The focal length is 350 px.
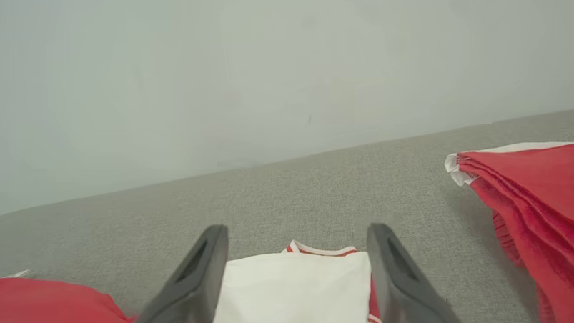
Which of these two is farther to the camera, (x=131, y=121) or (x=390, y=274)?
(x=131, y=121)

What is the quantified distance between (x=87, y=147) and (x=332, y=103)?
0.458m

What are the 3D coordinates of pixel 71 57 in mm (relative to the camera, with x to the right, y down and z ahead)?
(-348, -168, 595)

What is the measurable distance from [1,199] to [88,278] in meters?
0.610

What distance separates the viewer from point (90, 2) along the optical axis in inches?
21.86

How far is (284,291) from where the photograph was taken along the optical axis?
214mm

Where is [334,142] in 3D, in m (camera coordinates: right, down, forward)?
(0.083, -0.032, 0.611)

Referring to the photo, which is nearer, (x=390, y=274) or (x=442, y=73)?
(x=390, y=274)

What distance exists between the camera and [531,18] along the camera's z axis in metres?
0.493

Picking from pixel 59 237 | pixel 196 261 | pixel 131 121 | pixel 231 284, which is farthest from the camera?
pixel 131 121

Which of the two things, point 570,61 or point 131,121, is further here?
point 131,121

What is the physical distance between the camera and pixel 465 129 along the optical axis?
0.425 m

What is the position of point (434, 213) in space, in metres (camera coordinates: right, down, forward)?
(0.122, 0.043, 0.279)

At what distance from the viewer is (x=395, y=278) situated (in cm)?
8.1

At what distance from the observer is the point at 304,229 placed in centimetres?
29.9

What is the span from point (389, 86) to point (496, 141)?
21.7cm

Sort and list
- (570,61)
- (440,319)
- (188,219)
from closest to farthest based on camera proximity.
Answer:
(440,319), (188,219), (570,61)

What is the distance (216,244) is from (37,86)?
26.97 inches

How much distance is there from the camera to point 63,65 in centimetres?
60.2

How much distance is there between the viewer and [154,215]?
0.389m

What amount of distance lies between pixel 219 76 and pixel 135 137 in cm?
20.0

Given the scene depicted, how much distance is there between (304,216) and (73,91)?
1.685 ft

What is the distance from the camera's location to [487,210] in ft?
0.882
